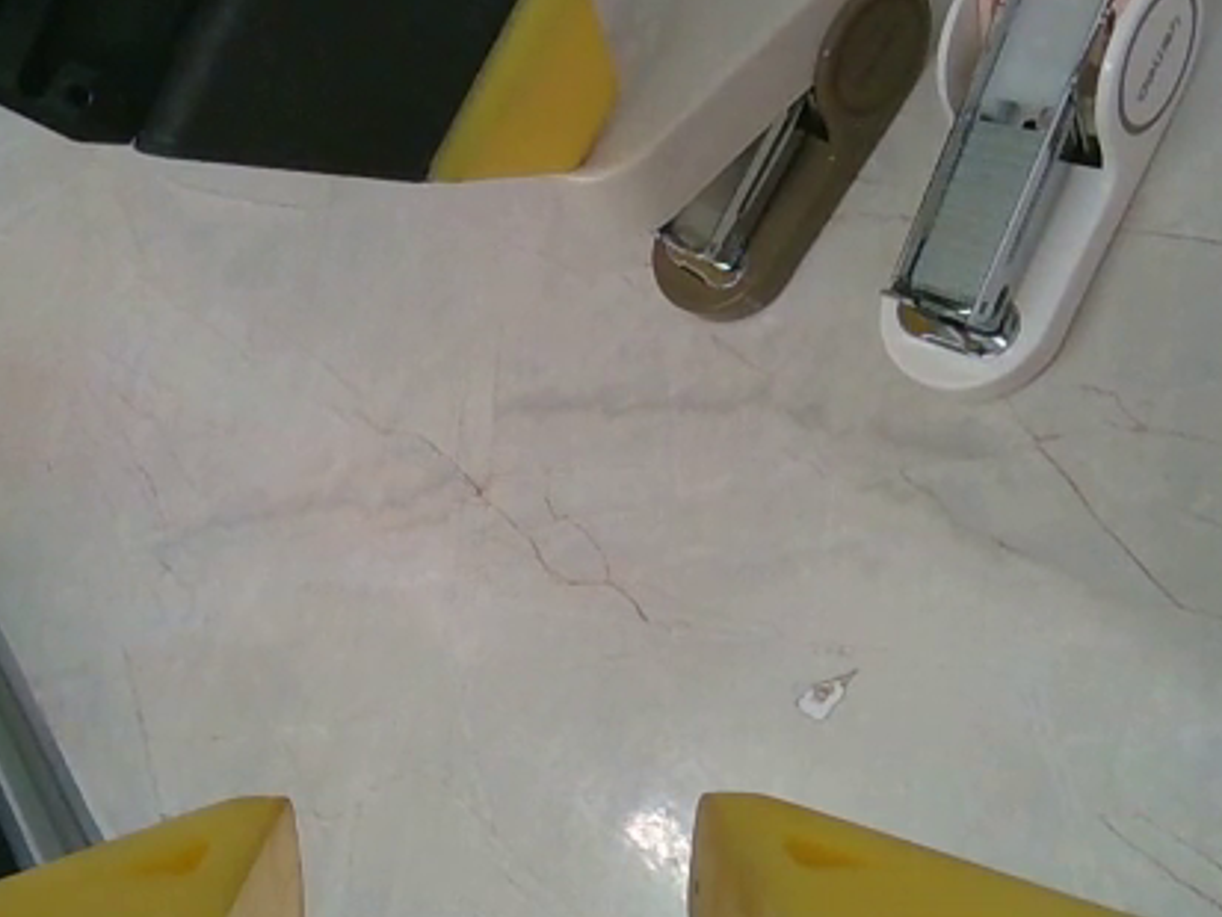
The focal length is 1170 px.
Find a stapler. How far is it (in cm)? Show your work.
Pixel: (1072, 28)
Opposite edges: (941, 31), (1190, 64)
Size in the image = sqrt((1190 - 941)^2 + (64 - 31)^2) = 251 px
Actual size: about 3.5 cm
Distance = focal length * actual size / size in the image = 1170 * 3.5 / 251 = 16.3 cm
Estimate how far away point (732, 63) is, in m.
0.183
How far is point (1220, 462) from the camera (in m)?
0.159
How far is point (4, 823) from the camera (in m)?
0.361
